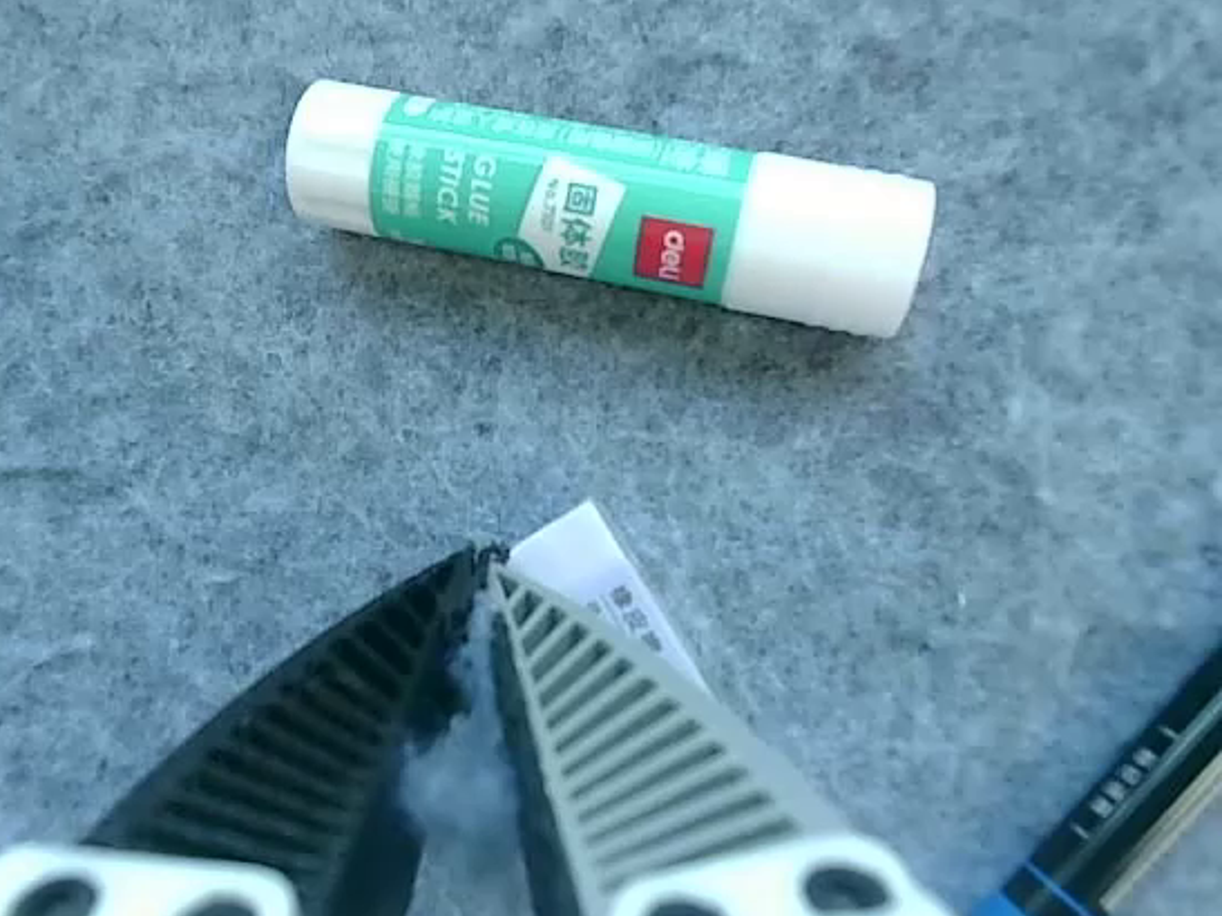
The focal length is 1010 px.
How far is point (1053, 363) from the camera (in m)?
0.130
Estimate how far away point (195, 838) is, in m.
0.085
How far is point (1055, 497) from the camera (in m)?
0.131
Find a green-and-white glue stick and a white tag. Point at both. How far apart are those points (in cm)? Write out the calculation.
Green-and-white glue stick: pixel (753, 233), depth ~ 12.5 cm
White tag: pixel (575, 552), depth ~ 13.9 cm
Offset across the image ~ 4.7 cm
Depth offset = 13.9 - 12.5 = 1.4 cm
Distance = sqrt(offset across the image**2 + depth offset**2) = sqrt(4.7**2 + 1.4**2) = 4.9 cm
